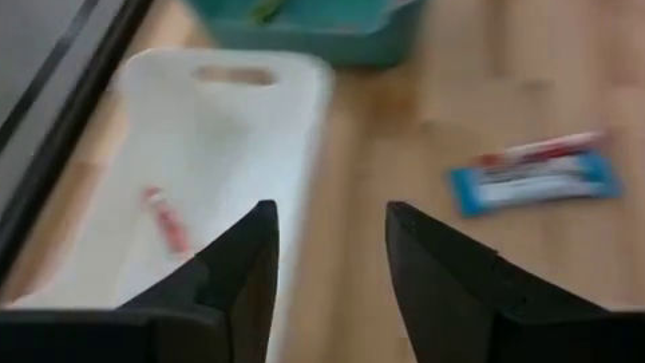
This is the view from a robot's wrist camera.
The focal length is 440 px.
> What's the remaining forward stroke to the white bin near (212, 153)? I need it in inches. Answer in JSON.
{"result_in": 8.1}
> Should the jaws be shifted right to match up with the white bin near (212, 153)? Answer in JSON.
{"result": false}
